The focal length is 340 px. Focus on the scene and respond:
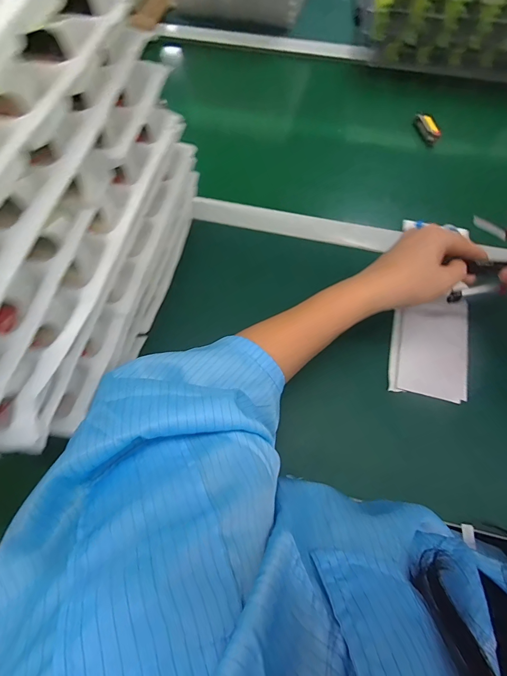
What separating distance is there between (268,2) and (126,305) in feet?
2.413

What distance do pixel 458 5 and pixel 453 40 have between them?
0.156 ft

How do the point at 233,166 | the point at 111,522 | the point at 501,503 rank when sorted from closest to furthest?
the point at 111,522
the point at 501,503
the point at 233,166

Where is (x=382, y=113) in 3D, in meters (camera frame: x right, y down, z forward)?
(0.263, -0.457, 0.691)

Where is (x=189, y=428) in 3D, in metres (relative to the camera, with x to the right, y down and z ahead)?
(-0.039, 0.055, 0.206)

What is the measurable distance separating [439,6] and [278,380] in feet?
2.388

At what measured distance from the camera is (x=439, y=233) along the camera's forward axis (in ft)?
0.988

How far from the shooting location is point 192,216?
0.450m

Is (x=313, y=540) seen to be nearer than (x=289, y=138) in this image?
Yes

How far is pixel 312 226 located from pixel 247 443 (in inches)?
13.53

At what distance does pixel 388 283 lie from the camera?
29.4 centimetres

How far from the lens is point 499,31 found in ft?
1.886

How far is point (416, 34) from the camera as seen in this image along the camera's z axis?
59.0 centimetres

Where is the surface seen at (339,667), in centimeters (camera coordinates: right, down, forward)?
(3.3, 12.7, 13.1)

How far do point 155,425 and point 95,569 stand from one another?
0.073m

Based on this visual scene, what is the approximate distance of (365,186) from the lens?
49.6 centimetres

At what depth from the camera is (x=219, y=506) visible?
17.3 cm

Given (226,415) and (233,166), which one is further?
(233,166)

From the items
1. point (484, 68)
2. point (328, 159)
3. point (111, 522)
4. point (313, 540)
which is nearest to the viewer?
point (111, 522)

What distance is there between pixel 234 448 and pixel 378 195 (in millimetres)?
450

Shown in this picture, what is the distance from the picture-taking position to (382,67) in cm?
64.0

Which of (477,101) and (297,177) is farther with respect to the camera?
(477,101)

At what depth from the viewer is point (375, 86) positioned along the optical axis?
660mm
